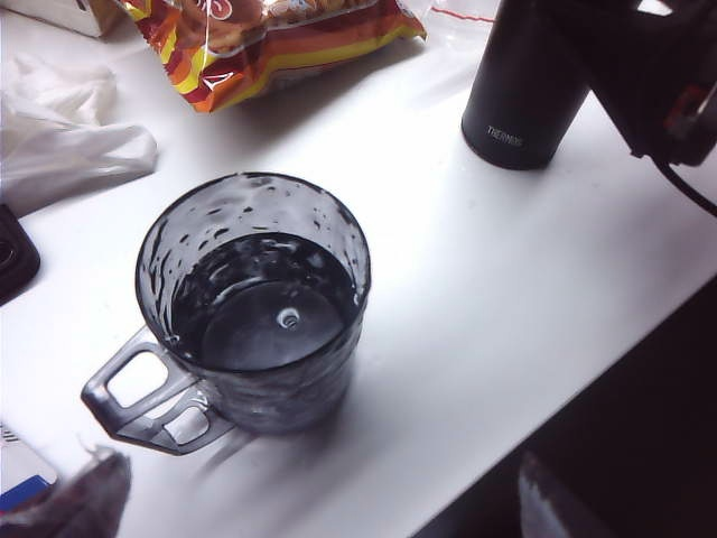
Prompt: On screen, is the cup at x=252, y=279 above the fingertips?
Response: yes

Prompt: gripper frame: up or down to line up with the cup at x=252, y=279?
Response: down

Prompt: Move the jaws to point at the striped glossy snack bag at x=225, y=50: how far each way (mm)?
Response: 69mm to the left, 50mm up

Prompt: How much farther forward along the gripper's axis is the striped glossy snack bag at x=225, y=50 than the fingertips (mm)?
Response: 229mm

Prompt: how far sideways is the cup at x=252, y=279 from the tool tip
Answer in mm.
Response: 45mm to the left

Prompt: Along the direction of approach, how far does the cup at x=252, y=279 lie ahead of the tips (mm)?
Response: 135mm

